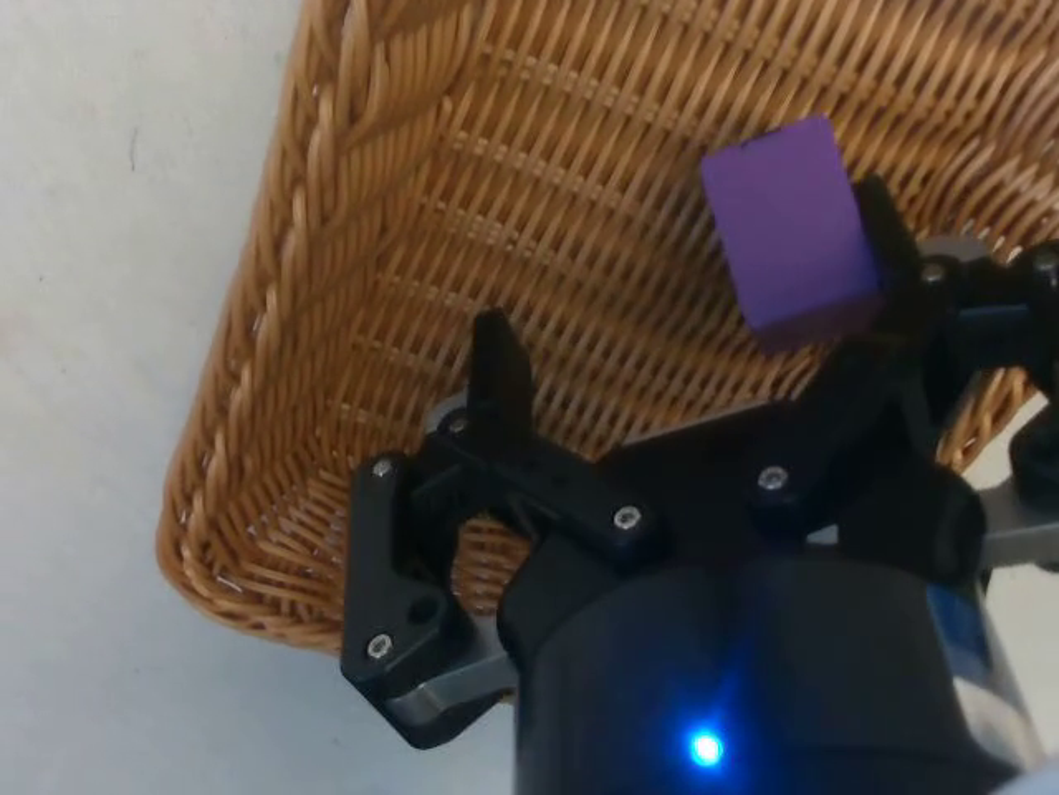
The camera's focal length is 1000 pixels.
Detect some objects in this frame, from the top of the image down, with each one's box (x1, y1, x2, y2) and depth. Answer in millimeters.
1. brown wicker basket: [157, 0, 1059, 651], 278 mm
2. purple block: [702, 116, 880, 349], 210 mm

